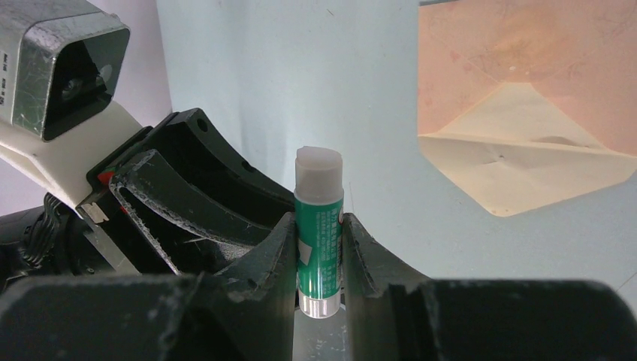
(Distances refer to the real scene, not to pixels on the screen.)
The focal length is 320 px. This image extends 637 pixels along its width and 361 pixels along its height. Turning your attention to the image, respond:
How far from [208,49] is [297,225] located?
44.0 centimetres

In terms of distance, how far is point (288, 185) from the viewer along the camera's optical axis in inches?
18.68

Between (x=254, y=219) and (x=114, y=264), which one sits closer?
(x=114, y=264)

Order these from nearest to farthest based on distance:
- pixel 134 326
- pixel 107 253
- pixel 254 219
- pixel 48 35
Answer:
1. pixel 134 326
2. pixel 48 35
3. pixel 107 253
4. pixel 254 219

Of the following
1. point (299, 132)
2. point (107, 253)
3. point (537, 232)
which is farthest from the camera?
point (299, 132)

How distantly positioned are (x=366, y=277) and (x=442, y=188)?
26.5 centimetres

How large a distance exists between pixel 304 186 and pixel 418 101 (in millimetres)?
219

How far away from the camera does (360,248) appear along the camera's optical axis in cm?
9.9

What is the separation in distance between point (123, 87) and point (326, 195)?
60.3cm

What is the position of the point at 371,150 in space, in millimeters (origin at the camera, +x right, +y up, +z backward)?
(56, 35, -357)

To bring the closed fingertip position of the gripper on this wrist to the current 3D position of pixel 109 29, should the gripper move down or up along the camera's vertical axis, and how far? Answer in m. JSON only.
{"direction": "up", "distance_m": 0.074}

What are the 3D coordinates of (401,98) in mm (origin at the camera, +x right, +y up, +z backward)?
(78, 81, -311)

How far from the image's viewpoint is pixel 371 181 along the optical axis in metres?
0.37

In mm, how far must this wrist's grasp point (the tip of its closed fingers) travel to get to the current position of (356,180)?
242

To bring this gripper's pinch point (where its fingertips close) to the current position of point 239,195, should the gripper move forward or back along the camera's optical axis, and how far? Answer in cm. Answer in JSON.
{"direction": "forward", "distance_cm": 2.4}

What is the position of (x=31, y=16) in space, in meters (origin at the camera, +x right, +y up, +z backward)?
(-0.091, 0.052, -0.101)

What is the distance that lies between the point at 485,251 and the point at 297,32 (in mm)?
304

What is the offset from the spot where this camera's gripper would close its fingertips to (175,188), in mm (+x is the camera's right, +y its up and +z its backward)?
(-60, 14, 16)

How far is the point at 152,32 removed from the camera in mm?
569

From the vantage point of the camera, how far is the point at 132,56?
56.3 cm

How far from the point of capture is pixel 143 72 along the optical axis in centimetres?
58.8

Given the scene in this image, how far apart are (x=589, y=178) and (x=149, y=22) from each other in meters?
0.65

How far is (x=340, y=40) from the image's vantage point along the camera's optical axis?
0.33 m

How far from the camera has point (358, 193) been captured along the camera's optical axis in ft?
1.29

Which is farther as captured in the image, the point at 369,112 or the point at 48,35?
the point at 369,112

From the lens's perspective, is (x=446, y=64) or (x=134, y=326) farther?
(x=446, y=64)

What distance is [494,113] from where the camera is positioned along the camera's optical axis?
0.857 ft
